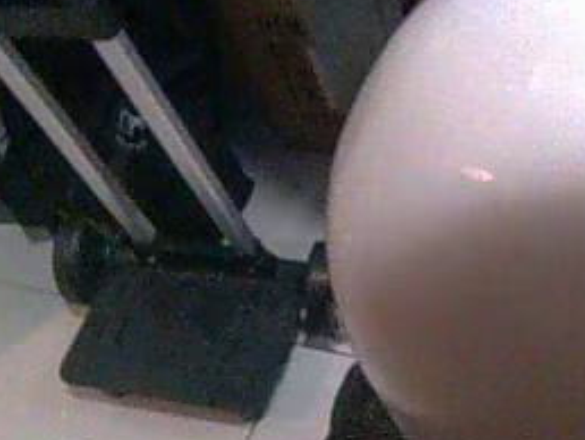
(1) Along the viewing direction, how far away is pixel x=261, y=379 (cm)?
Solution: 93.6
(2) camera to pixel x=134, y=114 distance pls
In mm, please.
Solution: 1022
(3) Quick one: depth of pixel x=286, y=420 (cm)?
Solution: 94.2
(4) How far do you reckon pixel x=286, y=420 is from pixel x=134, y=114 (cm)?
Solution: 35.4
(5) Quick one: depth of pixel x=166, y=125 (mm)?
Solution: 844
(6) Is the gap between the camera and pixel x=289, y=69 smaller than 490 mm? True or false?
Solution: False.
